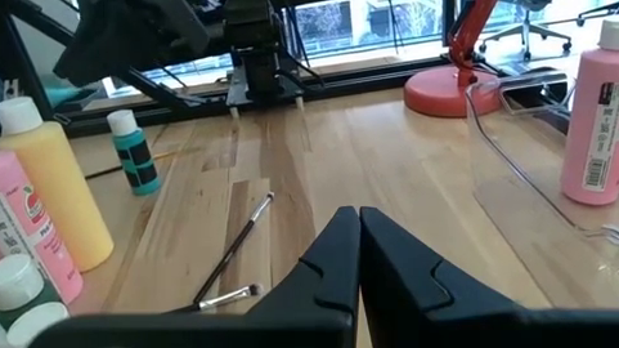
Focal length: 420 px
Query: Where the tall pink paint bottle at [614, 67] is the reference, is the yellow bottle at [34, 137] right or left of it in the photo?
Result: Left
Query: Which vertical direction in the frame gets the tall pink paint bottle at [614, 67] over to the yellow bottle at [34, 137]?
Result: Down
Query: Looking at this image, if the gripper moves 40 centimeters forward, will the fingertips stop short of the yellow bottle at [34, 137]? (Y/N)
Result: N
